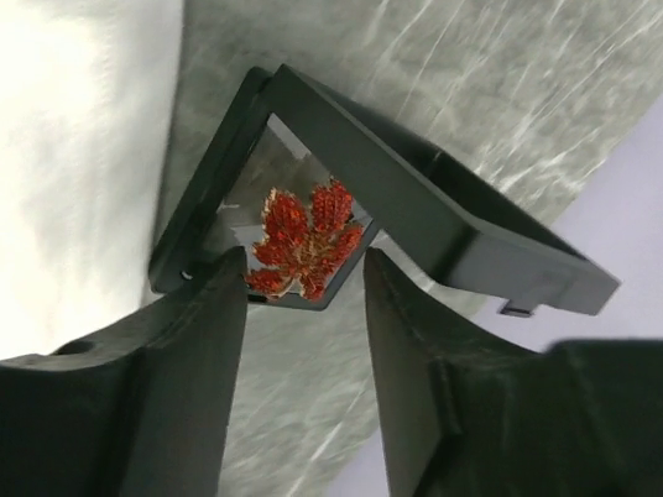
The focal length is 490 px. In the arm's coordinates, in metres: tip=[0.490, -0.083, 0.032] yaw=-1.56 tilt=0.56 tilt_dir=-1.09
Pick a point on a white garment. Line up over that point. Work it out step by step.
White garment: at (48, 3)
Going straight down, the gripper lands at: (303, 257)
Offset right in the picture ≈ -0.047 m
Offset up in the picture ≈ 0.080 m
Picture right, in the arm's axes = (cos(yaw), sin(yaw)) = (cos(-1.56), sin(-1.56)) = (0.011, -1.000)
Picture up, in the arm's axes = (-sin(yaw), cos(yaw)) = (1.000, 0.011)
Move = offset right × picture right + offset up × picture up = -0.047 × (0.011, -1.000) + 0.080 × (1.000, 0.011) = (0.079, 0.048) m
New position = tip + move = (0.490, -0.083) + (0.079, 0.048) = (0.569, -0.035) m
Length of the move = √(0.079² + 0.048²) = 0.092 m
Already lined up (within 0.02 m)? 0.092 ≥ 0.02, so no
